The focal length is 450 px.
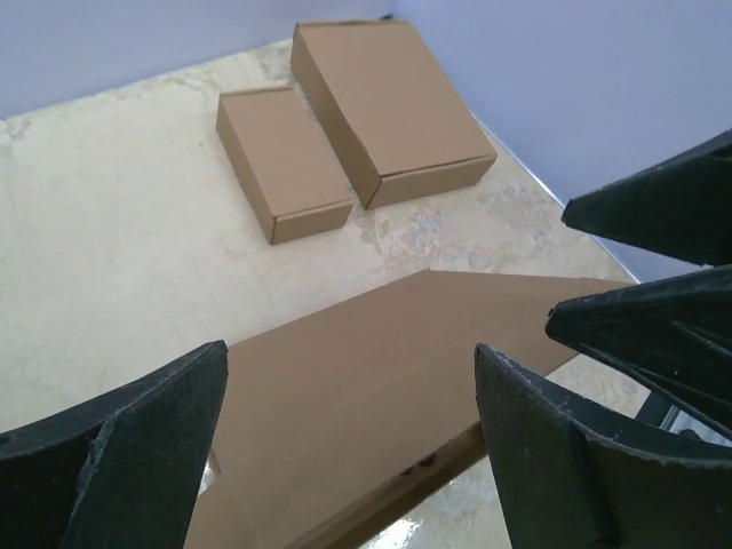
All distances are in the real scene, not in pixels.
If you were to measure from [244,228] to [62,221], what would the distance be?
0.18 meters

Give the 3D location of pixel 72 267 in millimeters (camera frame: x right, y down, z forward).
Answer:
(-288, -11, 423)

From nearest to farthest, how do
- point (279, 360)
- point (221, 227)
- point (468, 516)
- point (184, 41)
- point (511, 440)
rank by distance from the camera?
point (511, 440) → point (279, 360) → point (468, 516) → point (221, 227) → point (184, 41)

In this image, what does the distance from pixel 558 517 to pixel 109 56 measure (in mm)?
608

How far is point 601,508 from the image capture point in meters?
0.07

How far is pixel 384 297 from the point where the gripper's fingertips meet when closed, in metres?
0.29

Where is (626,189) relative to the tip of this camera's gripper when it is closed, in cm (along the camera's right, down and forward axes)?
(12.5, -6.6, 5.6)

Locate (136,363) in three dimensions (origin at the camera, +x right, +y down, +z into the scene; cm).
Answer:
(-21.5, 7.7, 40.2)

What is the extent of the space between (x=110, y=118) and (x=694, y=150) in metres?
0.56

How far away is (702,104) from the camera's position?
1.723 feet

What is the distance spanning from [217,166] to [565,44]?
49.0 cm

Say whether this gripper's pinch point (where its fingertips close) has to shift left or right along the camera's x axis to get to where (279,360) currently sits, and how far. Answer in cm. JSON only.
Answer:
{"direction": "left", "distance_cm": 6.5}

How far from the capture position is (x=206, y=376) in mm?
128

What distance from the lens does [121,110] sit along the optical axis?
1.700 ft

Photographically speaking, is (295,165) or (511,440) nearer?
(511,440)

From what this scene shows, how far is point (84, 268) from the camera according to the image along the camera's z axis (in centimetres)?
42.6

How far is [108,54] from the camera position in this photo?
1.620 feet

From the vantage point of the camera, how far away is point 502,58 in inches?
26.71

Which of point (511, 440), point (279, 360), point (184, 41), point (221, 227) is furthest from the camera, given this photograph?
point (184, 41)

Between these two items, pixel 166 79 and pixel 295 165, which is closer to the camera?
pixel 295 165

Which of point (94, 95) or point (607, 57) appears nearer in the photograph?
point (94, 95)

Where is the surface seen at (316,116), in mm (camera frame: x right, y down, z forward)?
(-77, -218, 597)

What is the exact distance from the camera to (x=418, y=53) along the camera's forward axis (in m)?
0.63

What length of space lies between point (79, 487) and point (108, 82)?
584mm

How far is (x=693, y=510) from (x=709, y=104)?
0.64 meters

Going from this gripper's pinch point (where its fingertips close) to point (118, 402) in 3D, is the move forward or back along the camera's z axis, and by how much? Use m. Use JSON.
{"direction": "back", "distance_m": 0.056}

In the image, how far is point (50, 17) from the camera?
16.93 inches
